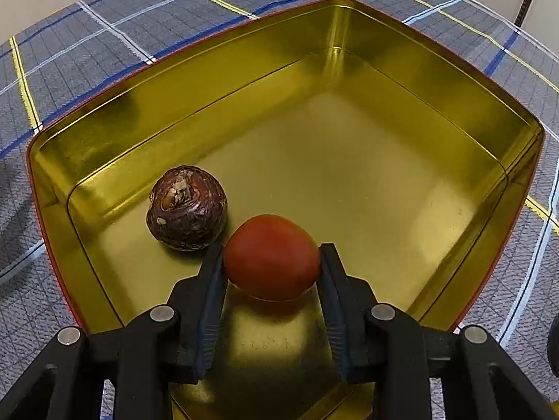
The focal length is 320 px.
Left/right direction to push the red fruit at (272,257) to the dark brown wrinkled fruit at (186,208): left.
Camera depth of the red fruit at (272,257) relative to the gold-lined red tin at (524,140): closer.
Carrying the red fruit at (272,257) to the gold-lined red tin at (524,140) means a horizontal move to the right in the frame.
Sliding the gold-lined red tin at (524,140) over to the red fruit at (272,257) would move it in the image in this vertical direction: down.
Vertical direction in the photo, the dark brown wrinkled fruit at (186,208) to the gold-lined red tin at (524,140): up.
